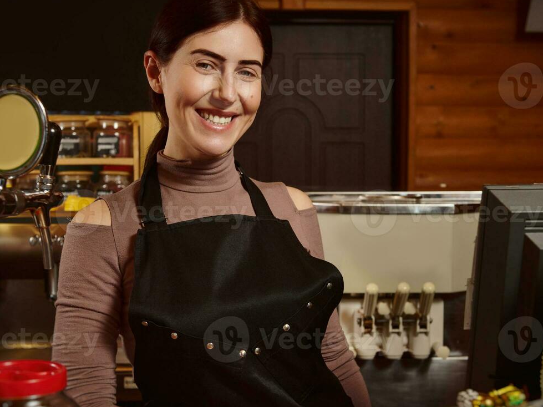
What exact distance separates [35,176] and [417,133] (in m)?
2.12

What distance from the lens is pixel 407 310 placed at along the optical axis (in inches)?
82.4

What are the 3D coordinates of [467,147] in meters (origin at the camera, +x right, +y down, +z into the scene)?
(1.09, -0.31, 3.88)

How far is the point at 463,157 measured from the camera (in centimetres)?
387

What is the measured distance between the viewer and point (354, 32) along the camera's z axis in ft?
12.7

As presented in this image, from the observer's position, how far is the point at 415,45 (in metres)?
3.80

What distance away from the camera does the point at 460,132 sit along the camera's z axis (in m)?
3.87

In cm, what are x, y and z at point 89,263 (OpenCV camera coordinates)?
(-30, 10, 113)

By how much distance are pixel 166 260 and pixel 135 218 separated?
13 centimetres

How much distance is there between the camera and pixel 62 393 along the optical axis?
0.60 metres

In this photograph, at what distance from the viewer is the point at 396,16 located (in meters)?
3.88

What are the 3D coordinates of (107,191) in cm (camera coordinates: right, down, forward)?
(-58, -4, 245)

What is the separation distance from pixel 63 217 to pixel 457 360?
1.32 meters

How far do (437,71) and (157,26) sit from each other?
9.20 feet

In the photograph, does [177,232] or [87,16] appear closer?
[177,232]

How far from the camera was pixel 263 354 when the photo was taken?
1.12 meters

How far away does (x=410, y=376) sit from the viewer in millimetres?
2248

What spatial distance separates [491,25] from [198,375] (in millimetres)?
3352

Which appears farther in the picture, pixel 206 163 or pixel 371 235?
pixel 371 235

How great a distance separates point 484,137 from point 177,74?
3.00 meters

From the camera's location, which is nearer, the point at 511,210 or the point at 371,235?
the point at 511,210

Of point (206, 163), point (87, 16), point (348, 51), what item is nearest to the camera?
point (206, 163)

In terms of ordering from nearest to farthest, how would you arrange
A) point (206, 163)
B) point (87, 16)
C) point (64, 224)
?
point (206, 163) < point (64, 224) < point (87, 16)
